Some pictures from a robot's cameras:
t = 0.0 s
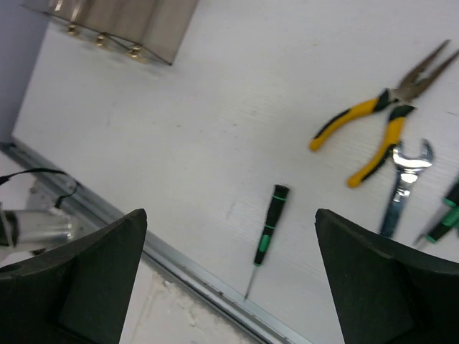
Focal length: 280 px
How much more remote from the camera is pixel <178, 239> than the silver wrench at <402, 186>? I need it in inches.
Pixel <178, 239> is farther by 4.4 inches.
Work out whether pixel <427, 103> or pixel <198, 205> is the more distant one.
Pixel <198, 205>, I'd say.
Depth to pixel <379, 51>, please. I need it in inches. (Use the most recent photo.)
Somewhere near 11.7 inches.
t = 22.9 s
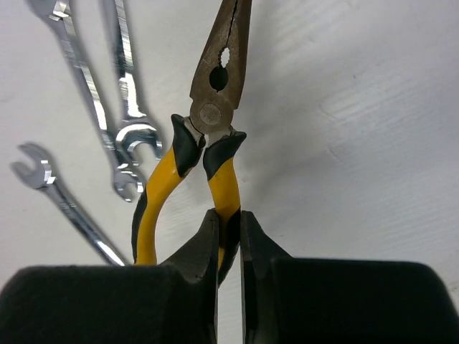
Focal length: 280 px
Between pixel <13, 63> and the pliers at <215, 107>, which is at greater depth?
It's pixel <13, 63>.
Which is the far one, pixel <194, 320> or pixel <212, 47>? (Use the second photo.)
Pixel <212, 47> is the more distant one.
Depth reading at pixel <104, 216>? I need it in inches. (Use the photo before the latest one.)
The camera is 17.8 inches from pixel <104, 216>.
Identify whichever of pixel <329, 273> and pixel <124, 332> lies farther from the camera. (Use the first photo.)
Pixel <124, 332> is further away.
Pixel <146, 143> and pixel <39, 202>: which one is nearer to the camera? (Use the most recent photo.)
Pixel <146, 143> is the nearer one.
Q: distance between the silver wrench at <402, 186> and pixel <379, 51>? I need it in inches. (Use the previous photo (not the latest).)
Roughly 5.7 inches.
